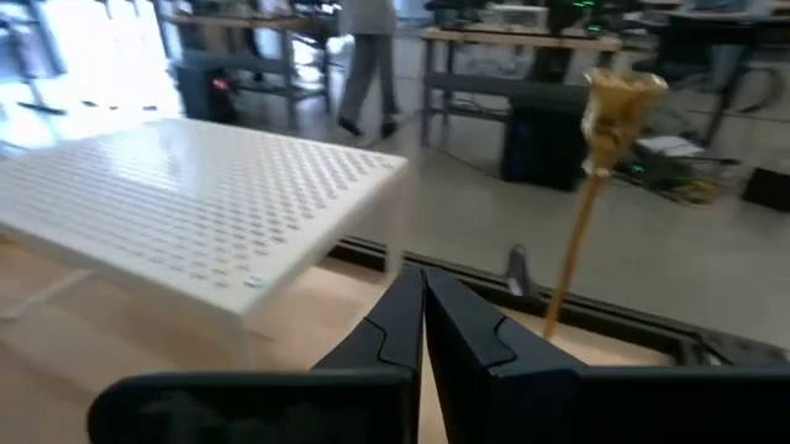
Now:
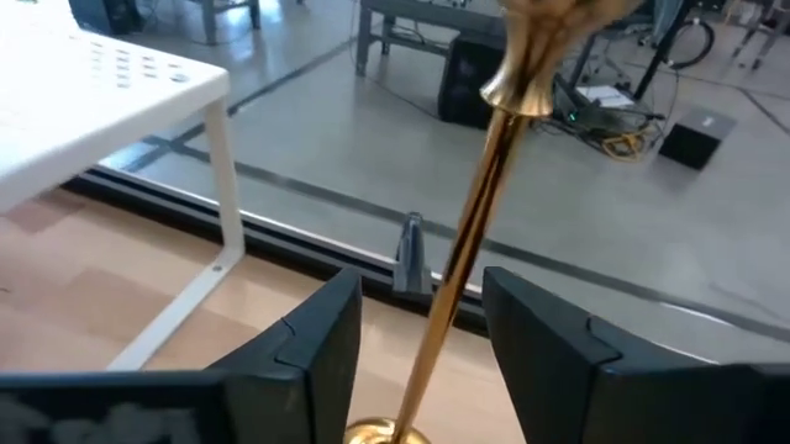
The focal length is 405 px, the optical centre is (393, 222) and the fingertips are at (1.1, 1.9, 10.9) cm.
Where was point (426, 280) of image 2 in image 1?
[534, 288]
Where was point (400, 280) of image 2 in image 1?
[515, 289]
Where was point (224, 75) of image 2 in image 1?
[406, 161]
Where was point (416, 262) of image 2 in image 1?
[526, 276]
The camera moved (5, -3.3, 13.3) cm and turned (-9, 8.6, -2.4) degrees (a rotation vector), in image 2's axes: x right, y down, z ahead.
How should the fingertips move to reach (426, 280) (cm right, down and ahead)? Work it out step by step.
In image 1: (534, 288)
Lens distortion: small
Corrected for the turn = (534, 288) rotated by (9, -8.6, 2.4) degrees = (466, 227)
Disparity in y = 227 - 280 = -53 px
Pixels from centre = 227 - 222 = 5 px
Depth = (focal length * move down - pixels from centre * move ahead) / disparity = (405 * (-3.3) - 5 * 13.3) / (-53) = (-1336.5 - 66.5) / (-53) = -1403 / (-53) = 26.5 cm
Right of the camera = (x - centre x) * depth / focal length = (426 - 393) * 26.5 / 405 = 2.2 cm
Down from the camera = (y - centre y) * depth / focal length = (280 - 222) * 26.5 / 405 = 3.8 cm
Offset = (right, down, depth) - fingertips = (2.2, 3.8, 26.5) - (1.1, 1.9, 10.9) = (1.1, 1.9, 15.6) cm
Between the fingers? no
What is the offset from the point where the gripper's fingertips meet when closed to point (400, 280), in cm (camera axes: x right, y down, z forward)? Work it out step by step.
In image 1: (515, 289)
Lens distortion: small
Corrected for the turn = (515, 289) rotated by (9, -8.6, 2.4) degrees = (448, 227)
Disparity in y = 227 - 280 = -53 px
Pixels from centre = 227 - 222 = 5 px
Depth = (focal length * move down - pixels from centre * move ahead) / disparity = (405 * (-3.3) - 5 * 13.3) / (-53) = (-1336.5 - 66.5) / (-53) = -1403 / (-53) = 26.5 cm
Right of the camera = (x - centre x) * depth / focal length = (400 - 393) * 26.5 / 405 = 0.5 cm
Down from the camera = (y - centre y) * depth / focal length = (280 - 222) * 26.5 / 405 = 3.8 cm
Offset = (right, down, depth) - fingertips = (0.5, 3.8, 26.5) - (1.1, 1.9, 10.9) = (-0.6, 1.9, 15.6) cm
Between the fingers? no
